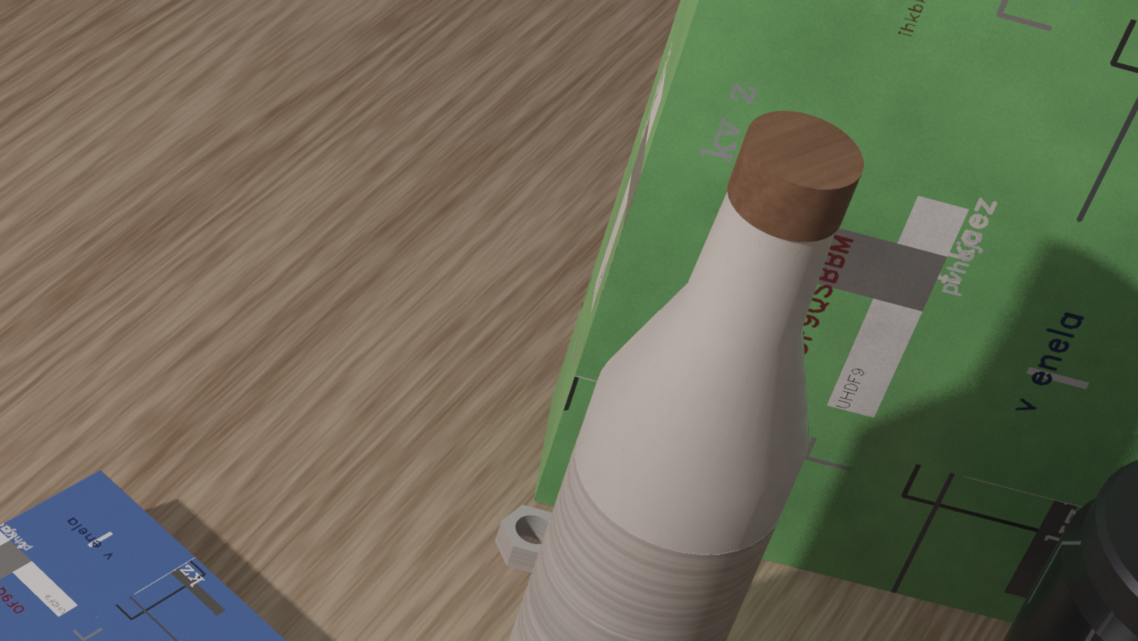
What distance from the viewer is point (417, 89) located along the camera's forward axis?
93.6 cm

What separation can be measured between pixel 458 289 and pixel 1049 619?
0.897ft

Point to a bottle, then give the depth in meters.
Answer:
(700, 414), 0.598 meters

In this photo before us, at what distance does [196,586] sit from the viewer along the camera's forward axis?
68.6 centimetres

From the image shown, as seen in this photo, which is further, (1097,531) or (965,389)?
(965,389)

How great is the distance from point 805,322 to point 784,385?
0.120 metres

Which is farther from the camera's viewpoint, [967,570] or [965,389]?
[967,570]

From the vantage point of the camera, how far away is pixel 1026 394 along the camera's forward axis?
0.726 meters

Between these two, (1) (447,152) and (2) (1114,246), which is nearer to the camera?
(2) (1114,246)

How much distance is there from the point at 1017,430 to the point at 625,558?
17.0cm

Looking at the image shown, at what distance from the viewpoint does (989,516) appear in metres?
0.762

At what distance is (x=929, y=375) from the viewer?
2.381 feet

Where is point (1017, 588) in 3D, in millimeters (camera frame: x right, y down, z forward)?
(151, 90, 782)

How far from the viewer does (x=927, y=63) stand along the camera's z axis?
65.1 cm

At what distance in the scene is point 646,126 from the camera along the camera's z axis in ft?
2.346

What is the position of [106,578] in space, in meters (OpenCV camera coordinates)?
(-0.136, 0.076, 0.680)

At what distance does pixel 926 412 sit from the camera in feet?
2.415

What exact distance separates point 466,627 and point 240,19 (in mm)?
318
